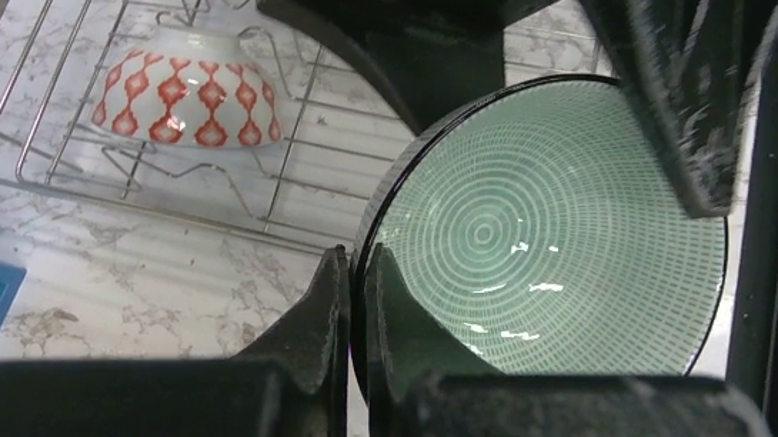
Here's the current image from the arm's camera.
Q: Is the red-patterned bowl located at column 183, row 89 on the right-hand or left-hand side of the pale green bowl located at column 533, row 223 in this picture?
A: Left.
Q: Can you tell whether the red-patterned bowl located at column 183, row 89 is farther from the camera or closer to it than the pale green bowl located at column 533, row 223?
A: Farther.
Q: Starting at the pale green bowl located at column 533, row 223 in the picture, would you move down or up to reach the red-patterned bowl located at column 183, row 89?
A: Up.
